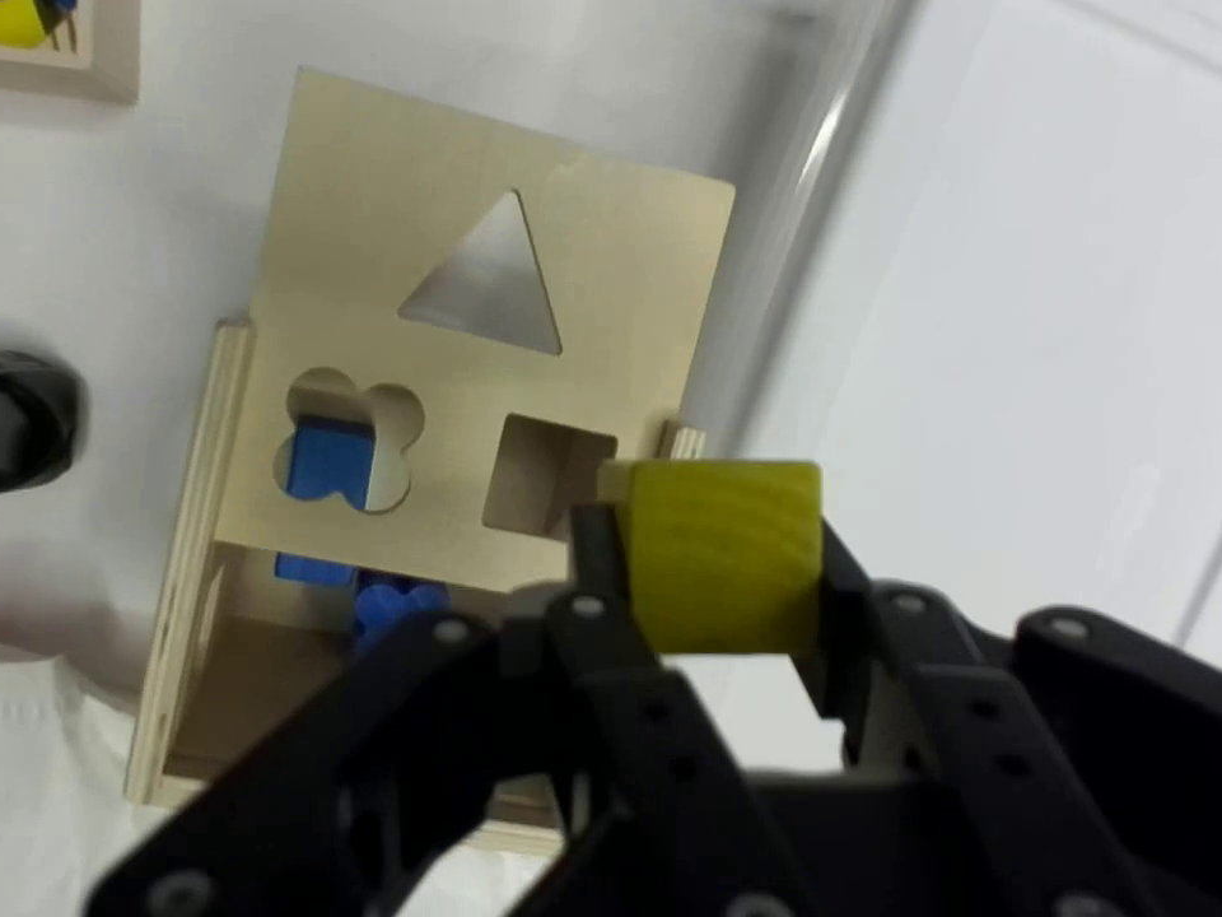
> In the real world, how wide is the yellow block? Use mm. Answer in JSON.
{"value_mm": 29}
